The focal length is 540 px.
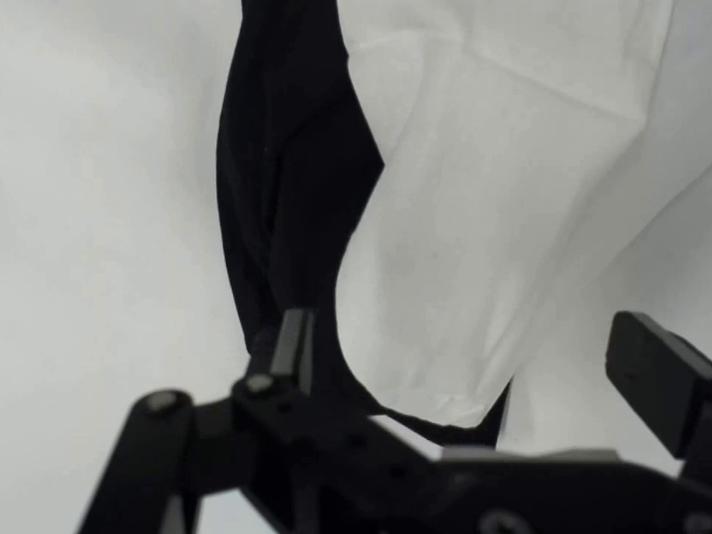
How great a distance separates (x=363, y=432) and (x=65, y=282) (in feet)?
1.33

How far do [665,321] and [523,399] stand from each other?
4.00 inches

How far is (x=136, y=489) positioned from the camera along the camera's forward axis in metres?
0.09

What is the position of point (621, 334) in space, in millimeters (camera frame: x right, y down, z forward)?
(75, 19, 154)

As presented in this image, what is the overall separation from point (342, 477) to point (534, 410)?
1.044 ft

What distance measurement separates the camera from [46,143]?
395 millimetres

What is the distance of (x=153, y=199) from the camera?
39.0cm

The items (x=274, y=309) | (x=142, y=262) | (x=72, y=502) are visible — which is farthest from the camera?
(x=72, y=502)

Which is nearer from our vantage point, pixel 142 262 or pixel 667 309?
pixel 667 309

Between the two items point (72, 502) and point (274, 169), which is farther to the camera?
point (72, 502)

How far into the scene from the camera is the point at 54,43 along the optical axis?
372 mm

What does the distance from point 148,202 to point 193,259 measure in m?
0.05

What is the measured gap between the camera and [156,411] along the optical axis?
10.2cm

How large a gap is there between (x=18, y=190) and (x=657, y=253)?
1.467 ft

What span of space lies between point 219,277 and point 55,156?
14.8 centimetres

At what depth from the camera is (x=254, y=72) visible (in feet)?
0.98

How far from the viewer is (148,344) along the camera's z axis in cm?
42.7

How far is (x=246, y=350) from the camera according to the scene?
0.41m

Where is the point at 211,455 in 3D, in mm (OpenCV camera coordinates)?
(-29, 38, 109)

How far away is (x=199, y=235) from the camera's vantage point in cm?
39.0

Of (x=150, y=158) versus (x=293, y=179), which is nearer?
(x=293, y=179)

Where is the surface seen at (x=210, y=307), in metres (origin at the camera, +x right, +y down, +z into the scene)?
(-0.109, 0.030, 0.405)

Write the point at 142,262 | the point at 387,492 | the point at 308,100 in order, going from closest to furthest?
the point at 387,492 → the point at 308,100 → the point at 142,262
